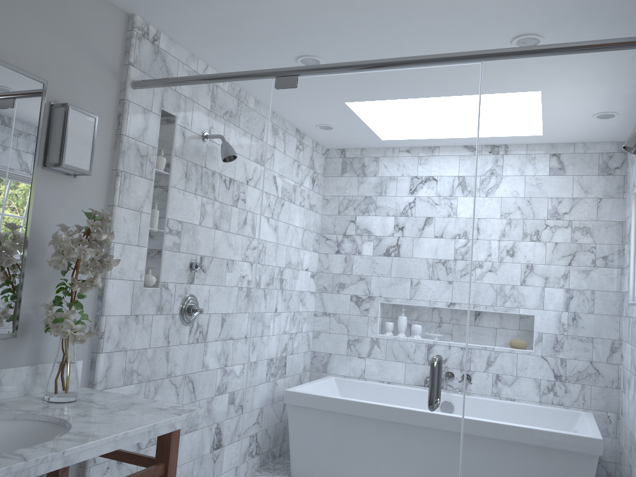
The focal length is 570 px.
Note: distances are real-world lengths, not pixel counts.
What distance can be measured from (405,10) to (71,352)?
191 centimetres

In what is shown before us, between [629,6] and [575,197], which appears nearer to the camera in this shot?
[629,6]

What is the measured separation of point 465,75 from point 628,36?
3.88 m

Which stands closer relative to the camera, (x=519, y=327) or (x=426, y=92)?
(x=519, y=327)

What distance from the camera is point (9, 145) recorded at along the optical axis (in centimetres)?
203

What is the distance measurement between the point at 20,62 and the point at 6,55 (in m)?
0.06

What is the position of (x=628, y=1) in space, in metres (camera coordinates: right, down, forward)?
(1.19, -0.91, 2.18)

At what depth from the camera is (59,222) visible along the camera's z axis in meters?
2.28

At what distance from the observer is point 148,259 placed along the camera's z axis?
5.60m

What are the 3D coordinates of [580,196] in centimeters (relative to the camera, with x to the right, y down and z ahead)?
(297, -47, 642)

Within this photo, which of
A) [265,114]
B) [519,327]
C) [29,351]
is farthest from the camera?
[265,114]

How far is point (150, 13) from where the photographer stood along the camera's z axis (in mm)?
2579

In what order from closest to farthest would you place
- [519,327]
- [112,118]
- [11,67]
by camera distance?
1. [11,67]
2. [112,118]
3. [519,327]

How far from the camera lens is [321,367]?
6068 mm

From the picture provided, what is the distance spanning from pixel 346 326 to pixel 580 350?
7.77 ft

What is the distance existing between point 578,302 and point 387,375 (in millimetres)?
2122

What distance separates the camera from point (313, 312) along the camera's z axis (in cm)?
639

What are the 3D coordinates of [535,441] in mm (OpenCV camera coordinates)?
(1783, 1660, 4641)

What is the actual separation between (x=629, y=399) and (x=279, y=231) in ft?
12.4

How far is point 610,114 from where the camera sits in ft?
20.6

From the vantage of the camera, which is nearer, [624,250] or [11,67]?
[11,67]

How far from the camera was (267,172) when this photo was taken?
6.60m

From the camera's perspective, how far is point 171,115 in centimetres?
643
